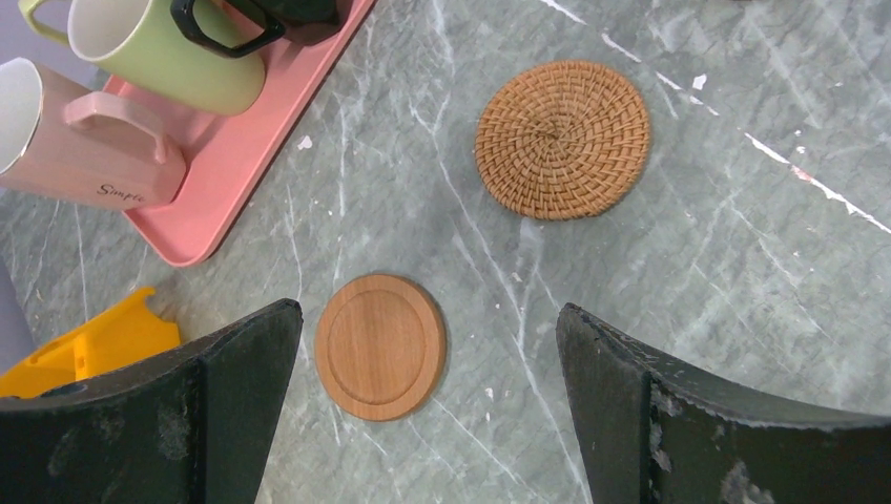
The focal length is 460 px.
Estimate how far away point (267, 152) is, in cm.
33.1
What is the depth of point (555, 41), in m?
0.278
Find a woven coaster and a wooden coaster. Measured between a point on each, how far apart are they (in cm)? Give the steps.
Woven coaster: at (561, 146), depth ≈ 26.0 cm
Wooden coaster: at (381, 330), depth ≈ 28.1 cm
Gap in the image plane ≈ 15.2 cm
Depth gap = 28.1 - 26.0 = 2.1 cm
Total distance = √(gap in the image plane² + depth gap²) = √(15.2² + 2.1²) = 15.3 cm
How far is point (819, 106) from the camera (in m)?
0.221
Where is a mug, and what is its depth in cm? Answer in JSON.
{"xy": [90, 154], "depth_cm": 29.7}
